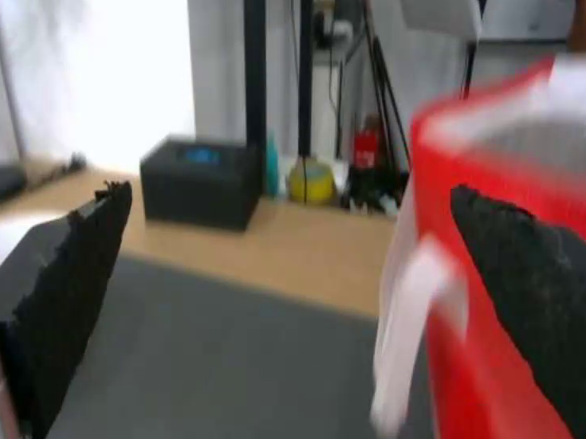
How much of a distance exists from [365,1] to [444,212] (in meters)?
2.457

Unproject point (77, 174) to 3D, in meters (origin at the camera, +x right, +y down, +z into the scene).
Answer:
(-0.519, -0.081, 0.899)

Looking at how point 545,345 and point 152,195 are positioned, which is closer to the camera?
point 545,345

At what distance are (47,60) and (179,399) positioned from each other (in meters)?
0.798

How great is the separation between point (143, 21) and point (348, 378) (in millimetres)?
677

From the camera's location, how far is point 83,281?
0.092 metres

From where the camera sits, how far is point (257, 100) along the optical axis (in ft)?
2.952

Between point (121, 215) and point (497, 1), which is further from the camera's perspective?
point (497, 1)

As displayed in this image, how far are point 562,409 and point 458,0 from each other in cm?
136.7

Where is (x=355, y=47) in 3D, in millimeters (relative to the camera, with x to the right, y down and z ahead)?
(367, -757, 2303)

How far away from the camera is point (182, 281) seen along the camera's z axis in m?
0.597

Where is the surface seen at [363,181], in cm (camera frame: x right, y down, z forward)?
(41.0, -16.6, 232.5)

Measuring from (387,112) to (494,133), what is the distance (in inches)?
93.22

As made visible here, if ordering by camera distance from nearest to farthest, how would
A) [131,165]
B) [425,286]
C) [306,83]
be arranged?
[425,286]
[131,165]
[306,83]

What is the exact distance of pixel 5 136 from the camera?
3.207 ft

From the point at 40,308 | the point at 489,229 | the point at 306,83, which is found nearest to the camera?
the point at 40,308

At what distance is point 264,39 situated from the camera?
86.2 cm

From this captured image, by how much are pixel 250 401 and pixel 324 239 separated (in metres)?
0.321

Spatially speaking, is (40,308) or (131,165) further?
(131,165)

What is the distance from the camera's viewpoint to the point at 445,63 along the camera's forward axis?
8.479 feet

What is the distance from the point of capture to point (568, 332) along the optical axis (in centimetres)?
8.7

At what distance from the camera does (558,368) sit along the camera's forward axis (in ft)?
0.295

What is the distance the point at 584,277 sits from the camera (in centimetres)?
8.5
